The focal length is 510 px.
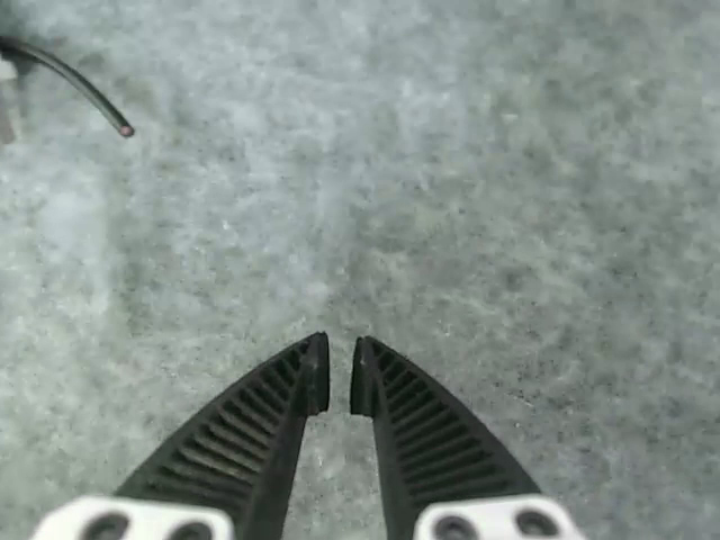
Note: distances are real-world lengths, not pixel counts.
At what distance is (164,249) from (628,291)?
125mm

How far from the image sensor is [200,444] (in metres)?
0.088

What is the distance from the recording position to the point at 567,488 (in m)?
0.142

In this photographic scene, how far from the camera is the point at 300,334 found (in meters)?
0.139

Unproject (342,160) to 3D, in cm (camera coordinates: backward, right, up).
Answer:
(-13.4, -0.8, 2.9)

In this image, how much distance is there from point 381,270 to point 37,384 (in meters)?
0.101

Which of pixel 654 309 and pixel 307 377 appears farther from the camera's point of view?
pixel 654 309

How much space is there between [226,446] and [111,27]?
0.112 m

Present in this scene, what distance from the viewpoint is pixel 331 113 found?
13.3 cm

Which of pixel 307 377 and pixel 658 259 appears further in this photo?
pixel 658 259

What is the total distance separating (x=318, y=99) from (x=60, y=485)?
0.130 metres

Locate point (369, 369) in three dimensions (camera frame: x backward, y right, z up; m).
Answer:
(-0.114, 0.000, -0.022)

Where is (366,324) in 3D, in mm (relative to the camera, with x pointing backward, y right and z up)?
(-138, -1, -15)

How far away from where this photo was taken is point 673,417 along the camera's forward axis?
14.0cm

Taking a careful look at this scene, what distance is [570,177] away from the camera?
0.134 meters

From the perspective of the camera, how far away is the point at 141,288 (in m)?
0.139

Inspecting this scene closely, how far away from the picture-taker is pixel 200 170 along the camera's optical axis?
5.32 inches

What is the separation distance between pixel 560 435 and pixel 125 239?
0.130 metres

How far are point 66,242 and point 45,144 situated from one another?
2.6 cm

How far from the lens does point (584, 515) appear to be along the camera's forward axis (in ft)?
0.467
